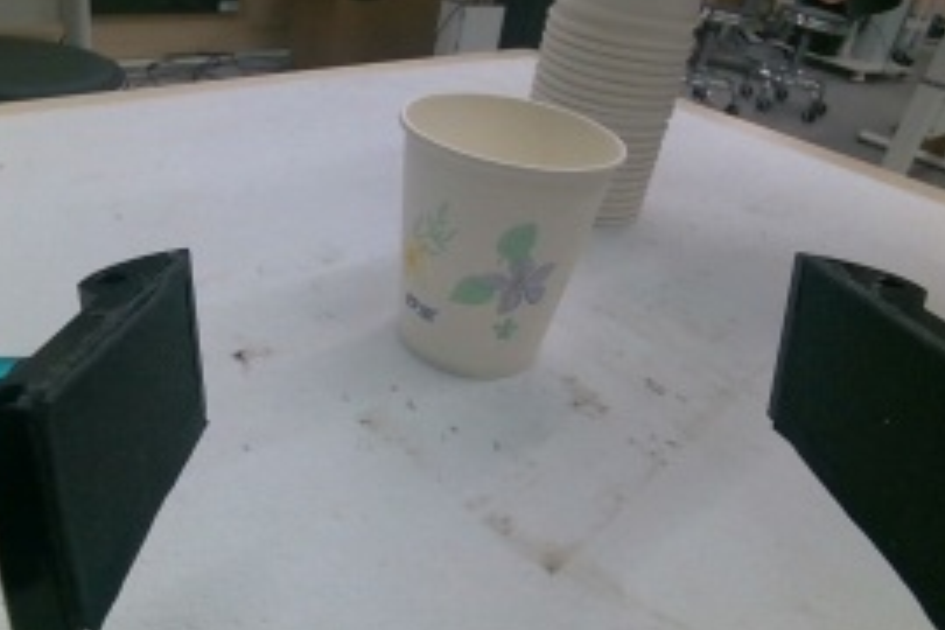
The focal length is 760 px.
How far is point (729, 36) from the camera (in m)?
3.615
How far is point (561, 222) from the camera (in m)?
0.230
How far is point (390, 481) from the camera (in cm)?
21.4
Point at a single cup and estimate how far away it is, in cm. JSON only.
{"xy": [502, 236], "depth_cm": 22.9}
